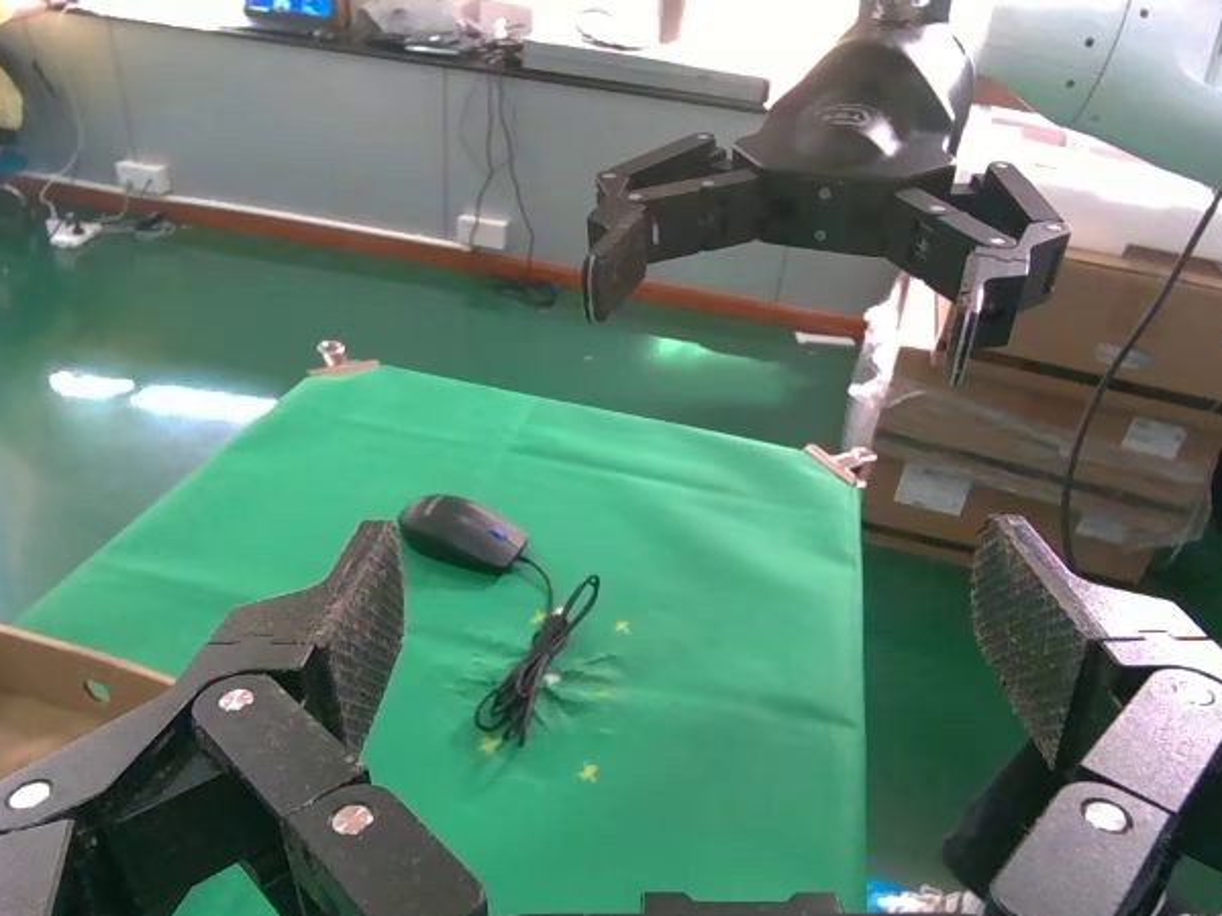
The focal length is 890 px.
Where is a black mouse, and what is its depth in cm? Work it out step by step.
Pixel: (462, 533)
Opposite edges: (401, 515), (523, 549)
Span in pixels = √((523 − 401)² + (549 − 515)²) = 127 px
Real span ≈ 9.7 cm
Distance from the camera = focal length × real span ÷ span in pixels = 890 × 9.7 ÷ 127 = 68.0 cm
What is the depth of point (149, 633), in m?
0.61
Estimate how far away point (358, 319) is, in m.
2.69
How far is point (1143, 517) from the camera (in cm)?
180.5
